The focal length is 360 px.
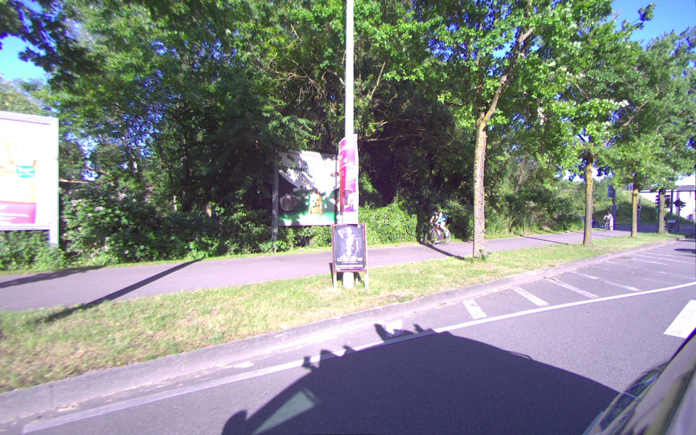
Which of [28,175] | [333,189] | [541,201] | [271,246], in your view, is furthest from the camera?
[541,201]

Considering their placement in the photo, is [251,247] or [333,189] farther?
[333,189]

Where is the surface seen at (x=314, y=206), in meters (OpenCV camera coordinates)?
(-1.15, -0.29, 14.49)

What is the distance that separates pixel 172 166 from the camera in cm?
1744

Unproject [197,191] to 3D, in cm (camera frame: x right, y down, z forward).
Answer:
(-543, -77, 1344)

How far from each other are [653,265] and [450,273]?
7.60 metres

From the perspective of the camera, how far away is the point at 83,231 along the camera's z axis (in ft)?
31.7

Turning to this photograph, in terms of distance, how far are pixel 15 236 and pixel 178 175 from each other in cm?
467

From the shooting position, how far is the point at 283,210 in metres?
13.6

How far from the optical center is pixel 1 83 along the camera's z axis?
359 cm

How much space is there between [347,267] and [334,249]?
402 mm

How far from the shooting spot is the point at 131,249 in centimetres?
959

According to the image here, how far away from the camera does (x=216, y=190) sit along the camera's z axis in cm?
1437

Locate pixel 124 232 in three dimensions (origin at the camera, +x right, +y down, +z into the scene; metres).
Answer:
(-5.89, 0.50, 9.69)

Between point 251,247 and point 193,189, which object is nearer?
point 251,247

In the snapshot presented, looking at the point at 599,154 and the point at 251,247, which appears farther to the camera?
the point at 599,154

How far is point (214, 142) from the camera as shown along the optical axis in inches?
480

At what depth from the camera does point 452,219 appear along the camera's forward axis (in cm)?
1906

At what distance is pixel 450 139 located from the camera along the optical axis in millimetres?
17159

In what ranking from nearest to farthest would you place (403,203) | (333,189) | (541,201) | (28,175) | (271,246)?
1. (28,175)
2. (271,246)
3. (333,189)
4. (403,203)
5. (541,201)

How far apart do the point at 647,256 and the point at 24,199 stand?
1987 centimetres

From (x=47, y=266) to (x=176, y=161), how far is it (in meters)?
6.68

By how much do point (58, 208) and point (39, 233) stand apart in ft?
2.47
